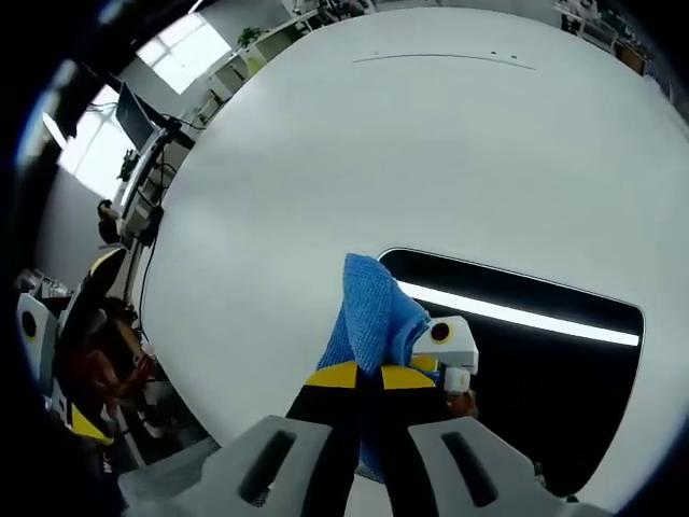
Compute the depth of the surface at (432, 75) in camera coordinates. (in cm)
The depth is 20.5 cm.

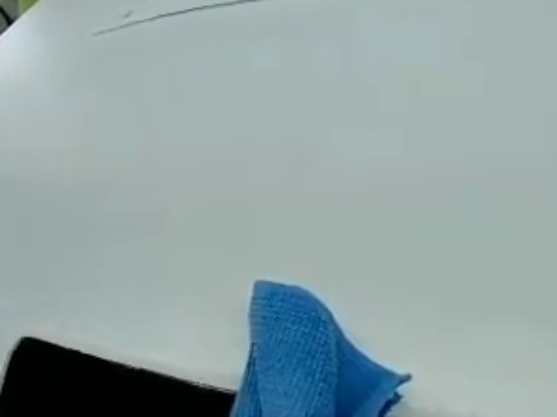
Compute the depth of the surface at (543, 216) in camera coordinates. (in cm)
The depth is 15.6 cm.

